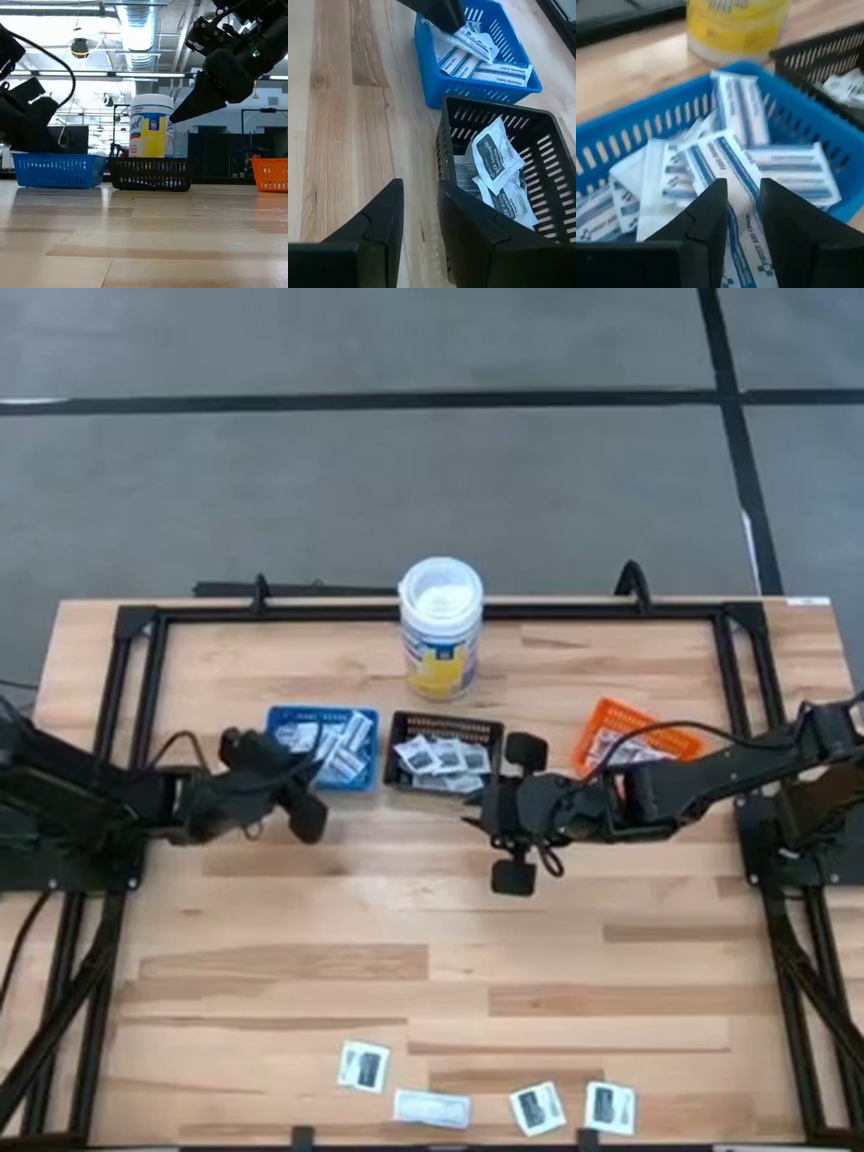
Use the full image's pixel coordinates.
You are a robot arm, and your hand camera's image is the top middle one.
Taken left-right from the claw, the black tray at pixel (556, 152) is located 12.6 centimeters to the right.
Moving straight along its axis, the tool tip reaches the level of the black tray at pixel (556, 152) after 11.2 centimeters.
